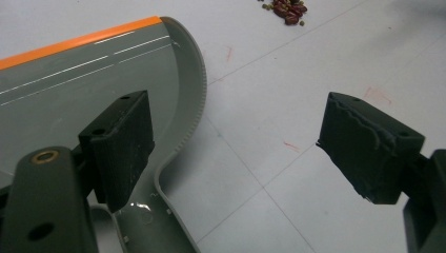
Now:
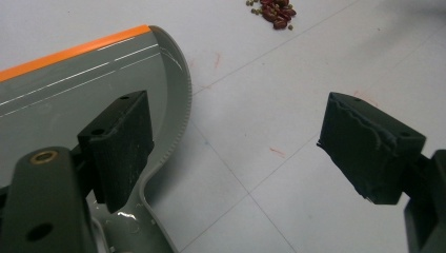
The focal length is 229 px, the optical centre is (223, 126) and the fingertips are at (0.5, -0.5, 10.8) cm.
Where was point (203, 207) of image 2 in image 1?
[217, 199]
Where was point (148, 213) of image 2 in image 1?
[163, 202]
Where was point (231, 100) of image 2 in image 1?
[244, 93]
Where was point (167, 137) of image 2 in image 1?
[180, 129]
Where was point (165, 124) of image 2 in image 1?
[177, 116]
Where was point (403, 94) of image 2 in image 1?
[416, 92]
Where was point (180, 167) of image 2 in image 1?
[193, 158]
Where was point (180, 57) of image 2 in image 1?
[194, 48]
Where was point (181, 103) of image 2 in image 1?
[193, 95]
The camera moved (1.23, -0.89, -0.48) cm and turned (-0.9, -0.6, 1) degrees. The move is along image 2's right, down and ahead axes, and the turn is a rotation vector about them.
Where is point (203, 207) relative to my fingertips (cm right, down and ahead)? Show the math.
In image 1: (217, 199)
Lens distortion: small
With the camera's turn undone = (217, 199) rotated by (0.9, 0.6, -1) degrees = (221, 195)
Disparity in x = 221 − 203 = 18 px
Pixels from centre = 221 − 223 = -2 px
Depth = (focal length × move right − pixels from centre × move ahead) / disparity = (229 × 1.23 − (-2) × (-0.48)) / 18 = (281.67 − 0.96) / 18 = 280.71 / 18 = 15.6 cm
Right of the camera = (x − centre x) × depth / focal length = (203 − 223) × 15.6 / 229 = -1.4 cm
Down from the camera = (y − centre y) × depth / focal length = (207 − 126) × 15.6 / 229 = 5.5 cm
Offset = (right, down, depth) − fingertips = (-1.4, 5.5, 15.6) − (0.5, -0.5, 10.8) = (-1.9, 6.0, 4.8) cm
Between the fingers? no
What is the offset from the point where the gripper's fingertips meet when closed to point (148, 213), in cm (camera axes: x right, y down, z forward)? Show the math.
In image 1: (163, 202)
Lens distortion: small
With the camera's turn undone = (163, 202) rotated by (0.9, 0.6, -1) degrees = (167, 199)
Disparity in x = 167 − 148 = 19 px
Pixels from centre = 167 − 223 = -56 px
Depth = (focal length × move right − pixels from centre × move ahead) / disparity = (229 × 1.23 − (-56) × (-0.48)) / 19 = (281.67 − 26.88) / 19 = 254.79 / 19 = 13.4 cm
Right of the camera = (x − centre x) × depth / focal length = (148 − 223) × 13.4 / 229 = -4.4 cm
Down from the camera = (y − centre y) × depth / focal length = (213 − 126) × 13.4 / 229 = 5.1 cm
Offset = (right, down, depth) − fingertips = (-4.4, 5.1, 13.4) − (0.5, -0.5, 10.8) = (-4.9, 5.6, 2.6) cm
Between the fingers? no
